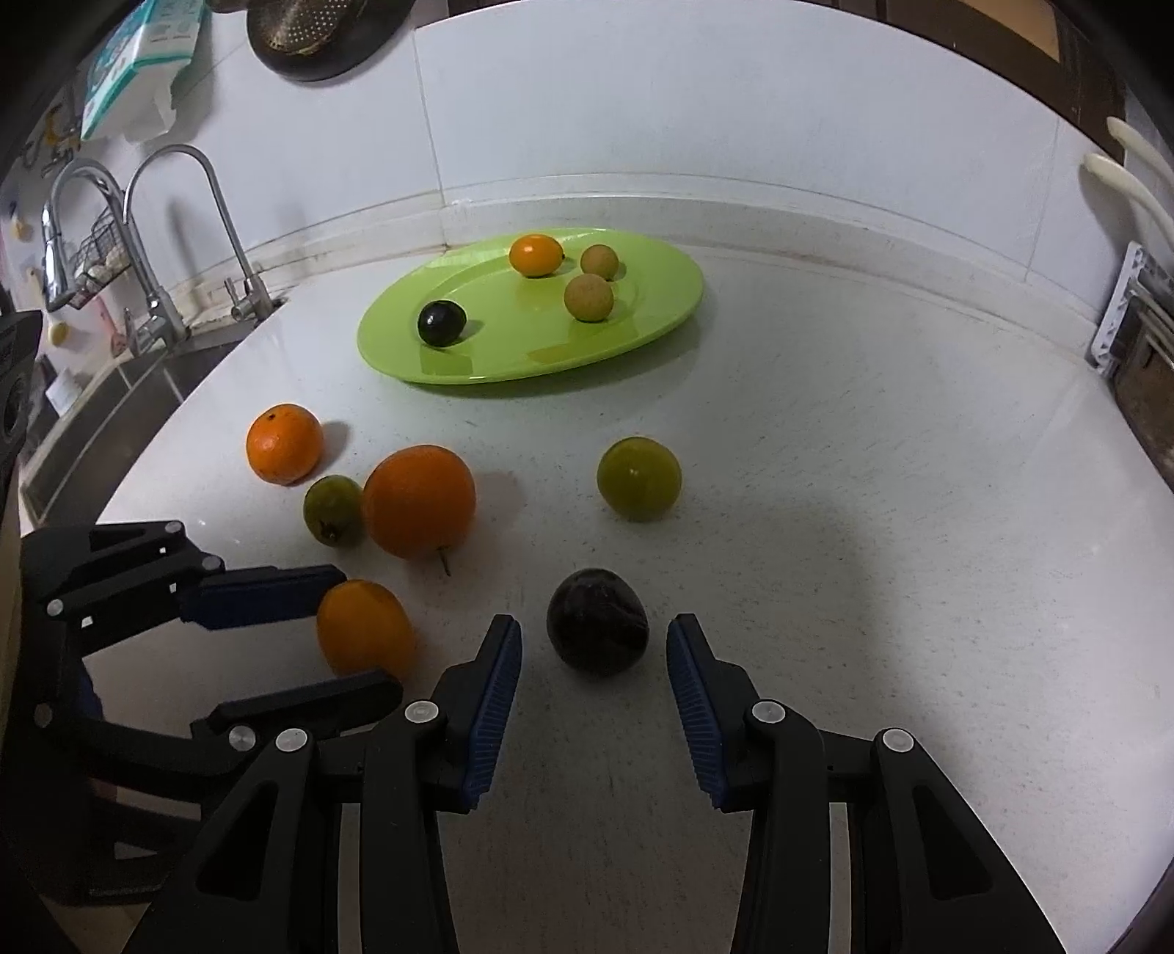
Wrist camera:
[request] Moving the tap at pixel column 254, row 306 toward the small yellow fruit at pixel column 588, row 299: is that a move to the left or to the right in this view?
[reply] right
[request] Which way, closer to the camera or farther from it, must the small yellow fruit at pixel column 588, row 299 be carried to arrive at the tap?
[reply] farther
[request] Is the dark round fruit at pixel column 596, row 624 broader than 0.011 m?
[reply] yes
